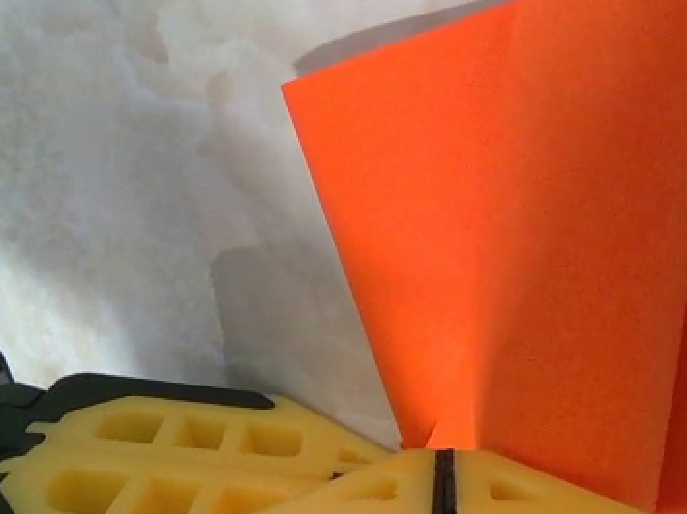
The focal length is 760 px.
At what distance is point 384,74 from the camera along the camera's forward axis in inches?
4.10

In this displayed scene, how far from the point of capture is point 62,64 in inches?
6.92

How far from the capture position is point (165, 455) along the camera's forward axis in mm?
128

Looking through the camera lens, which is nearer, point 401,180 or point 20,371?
point 401,180

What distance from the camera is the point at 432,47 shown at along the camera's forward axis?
0.096 m

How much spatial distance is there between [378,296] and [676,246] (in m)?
0.054

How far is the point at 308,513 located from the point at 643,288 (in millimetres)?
41

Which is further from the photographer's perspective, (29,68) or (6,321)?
(6,321)

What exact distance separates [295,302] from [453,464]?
0.197ft

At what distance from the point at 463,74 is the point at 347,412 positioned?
2.74 inches

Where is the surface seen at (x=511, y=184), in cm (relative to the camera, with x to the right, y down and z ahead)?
(2.0, -0.8, 8.7)

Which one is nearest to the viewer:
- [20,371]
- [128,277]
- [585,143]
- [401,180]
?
[585,143]

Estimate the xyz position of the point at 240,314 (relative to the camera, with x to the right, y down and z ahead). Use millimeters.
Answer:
(-20, 11, 155)

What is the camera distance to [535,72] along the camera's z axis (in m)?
0.079

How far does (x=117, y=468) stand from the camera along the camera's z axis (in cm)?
12.4

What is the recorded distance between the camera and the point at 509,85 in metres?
0.082

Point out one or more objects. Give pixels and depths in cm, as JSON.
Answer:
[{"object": "paper", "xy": [598, 213], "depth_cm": 7.9}]

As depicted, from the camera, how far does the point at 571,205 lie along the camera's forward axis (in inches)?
3.19
